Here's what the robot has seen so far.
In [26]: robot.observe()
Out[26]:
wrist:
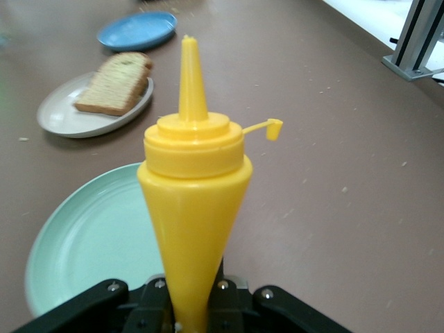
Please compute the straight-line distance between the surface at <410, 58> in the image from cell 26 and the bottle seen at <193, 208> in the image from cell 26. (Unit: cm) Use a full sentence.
Measured point to point, the surface at <410, 58> in the image from cell 26 and the bottle seen at <193, 208> in the image from cell 26 are 50.8 centimeters apart.
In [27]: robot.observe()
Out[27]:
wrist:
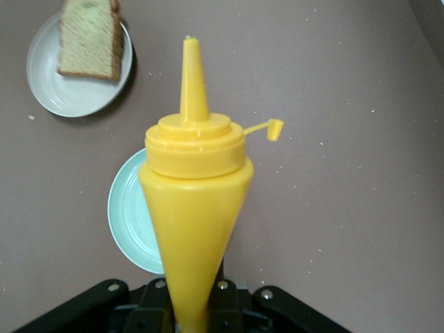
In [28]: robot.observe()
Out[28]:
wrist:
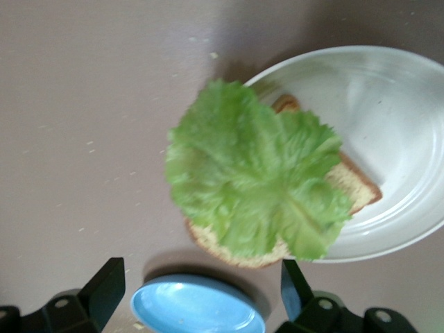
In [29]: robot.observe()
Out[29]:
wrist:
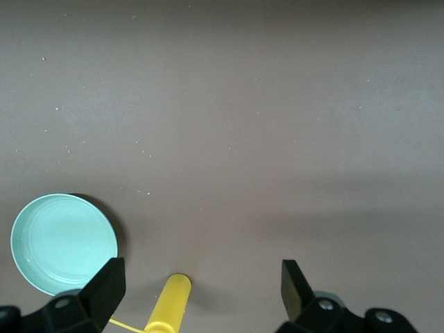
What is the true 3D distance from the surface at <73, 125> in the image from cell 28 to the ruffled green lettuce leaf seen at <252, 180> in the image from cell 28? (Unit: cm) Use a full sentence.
The real-world distance between the surface at <73, 125> in the image from cell 28 and the ruffled green lettuce leaf seen at <252, 180> in the image from cell 28 is approximately 20.2 centimeters.
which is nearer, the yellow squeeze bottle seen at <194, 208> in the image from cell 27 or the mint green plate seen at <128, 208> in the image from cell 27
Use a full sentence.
The yellow squeeze bottle seen at <194, 208> in the image from cell 27 and the mint green plate seen at <128, 208> in the image from cell 27 differ in depth, and the closer of them is the yellow squeeze bottle.
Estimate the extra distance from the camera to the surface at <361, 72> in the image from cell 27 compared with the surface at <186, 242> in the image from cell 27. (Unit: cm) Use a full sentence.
Compared with the surface at <186, 242> in the image from cell 27, the surface at <361, 72> in the image from cell 27 is farther from the lens by 31.4 centimeters.
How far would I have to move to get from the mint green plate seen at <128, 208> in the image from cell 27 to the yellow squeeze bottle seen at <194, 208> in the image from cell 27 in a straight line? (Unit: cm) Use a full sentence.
A straight line from the mint green plate seen at <128, 208> in the image from cell 27 to the yellow squeeze bottle seen at <194, 208> in the image from cell 27 would be 38.2 centimeters long.
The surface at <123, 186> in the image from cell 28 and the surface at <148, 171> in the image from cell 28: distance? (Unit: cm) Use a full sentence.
As the crow flies, the surface at <123, 186> in the image from cell 28 to the surface at <148, 171> in the image from cell 28 is 4.1 centimeters.
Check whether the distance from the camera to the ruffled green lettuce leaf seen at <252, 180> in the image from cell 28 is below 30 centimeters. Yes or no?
yes
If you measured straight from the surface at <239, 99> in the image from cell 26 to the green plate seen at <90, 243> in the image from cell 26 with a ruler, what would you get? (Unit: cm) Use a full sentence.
The Euclidean distance from the surface at <239, 99> in the image from cell 26 to the green plate seen at <90, 243> in the image from cell 26 measures 31.0 centimeters.
